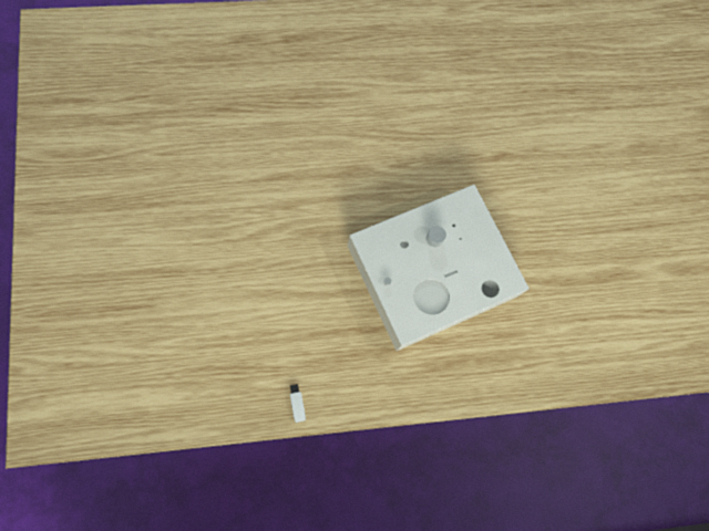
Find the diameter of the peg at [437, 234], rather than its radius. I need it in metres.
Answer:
roughly 0.025 meters
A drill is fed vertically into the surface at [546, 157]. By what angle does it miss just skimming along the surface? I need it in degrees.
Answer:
roughly 90°
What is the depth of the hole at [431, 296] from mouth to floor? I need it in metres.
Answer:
roughly 0.005 meters
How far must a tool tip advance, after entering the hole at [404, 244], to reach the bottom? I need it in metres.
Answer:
roughly 0.007 meters
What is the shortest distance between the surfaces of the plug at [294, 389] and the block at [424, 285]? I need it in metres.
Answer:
roughly 0.147 meters
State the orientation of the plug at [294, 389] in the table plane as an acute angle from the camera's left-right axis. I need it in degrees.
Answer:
roughly 78°
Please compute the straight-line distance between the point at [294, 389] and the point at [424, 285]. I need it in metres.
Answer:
roughly 0.234 meters
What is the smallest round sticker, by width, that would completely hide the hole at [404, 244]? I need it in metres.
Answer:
roughly 0.012 meters
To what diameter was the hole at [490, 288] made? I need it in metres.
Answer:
roughly 0.026 meters
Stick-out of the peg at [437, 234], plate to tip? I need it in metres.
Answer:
roughly 0.021 meters
